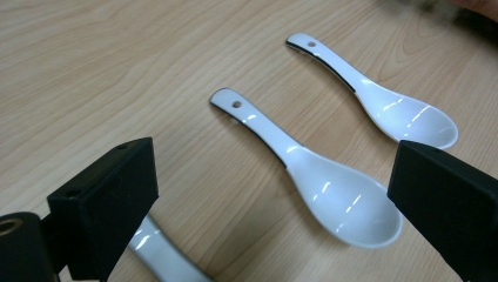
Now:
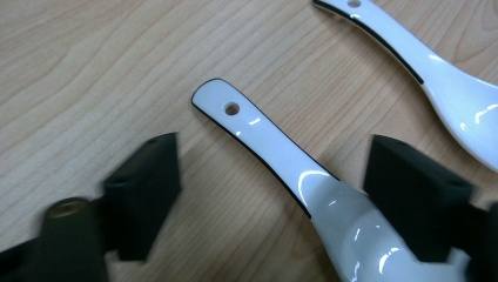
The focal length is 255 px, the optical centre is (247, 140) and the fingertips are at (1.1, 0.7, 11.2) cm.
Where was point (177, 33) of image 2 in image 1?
[199, 60]
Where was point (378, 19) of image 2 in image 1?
[328, 54]
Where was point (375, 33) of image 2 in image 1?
[325, 62]
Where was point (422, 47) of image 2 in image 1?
[356, 72]
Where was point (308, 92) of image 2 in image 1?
[284, 97]
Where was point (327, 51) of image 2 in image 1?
[295, 73]
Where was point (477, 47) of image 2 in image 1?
[393, 72]
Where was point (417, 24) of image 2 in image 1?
[354, 58]
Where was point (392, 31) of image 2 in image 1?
[336, 62]
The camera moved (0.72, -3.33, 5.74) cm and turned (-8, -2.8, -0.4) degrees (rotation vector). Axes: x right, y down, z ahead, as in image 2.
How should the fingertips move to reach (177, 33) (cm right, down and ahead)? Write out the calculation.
Same point in image 1: (199, 60)
Lens distortion: small
With the camera's turn undone = (199, 60) rotated by (8, 2.8, 0.4) degrees = (210, 19)
Disparity in x = 210 − 177 = 33 px
Pixels from centre = 210 − 247 = -37 px
Depth = (focal length × move right − pixels from centre × move ahead) ÷ disparity = (255 × 0.72 − (-37) × 5.74) ÷ 33 = (183.6 − (-212.38)) ÷ 33 = 395.98 ÷ 33 = 12.0 cm
Right of the camera = (x − centre x) × depth ÷ focal length = (177 − 247) × 12.0 ÷ 255 = -3.3 cm
Down from the camera = (y − centre y) × depth ÷ focal length = (33 − 140) × 12.0 ÷ 255 = -5.0 cm
Offset = (right, down, depth) − fingertips = (-3.3, -5.0, 12.0) − (1.1, 0.7, 11.2) = (-4.4, -5.7, 0.8) cm
Would closing now pinch that exact spot? no
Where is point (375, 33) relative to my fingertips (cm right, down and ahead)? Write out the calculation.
Same point in image 1: (325, 62)
Lens distortion: small
With the camera's turn undone = (325, 62) rotated by (8, 2.8, 0.4) degrees = (344, 20)
Disparity in x = 344 − 375 = -31 px
Pixels from centre = 344 − 247 = 97 px
Depth = (focal length × move right − pixels from centre × move ahead) ÷ disparity = (255 × 0.72 − 97 × 5.74) ÷ (-31) = (183.6 − 556.78) ÷ (-31) = -373.18 ÷ (-31) = 12.0 cm
Right of the camera = (x − centre x) × depth ÷ focal length = (375 − 247) × 12.0 ÷ 255 = 6.0 cm
Down from the camera = (y − centre y) × depth ÷ focal length = (33 − 140) × 12.0 ÷ 255 = -5.0 cm
Offset = (right, down, depth) − fingertips = (6.0, -5.0, 12.0) − (1.1, 0.7, 11.2) = (4.9, -5.7, 0.8) cm
Would closing now pinch that exact spot? no
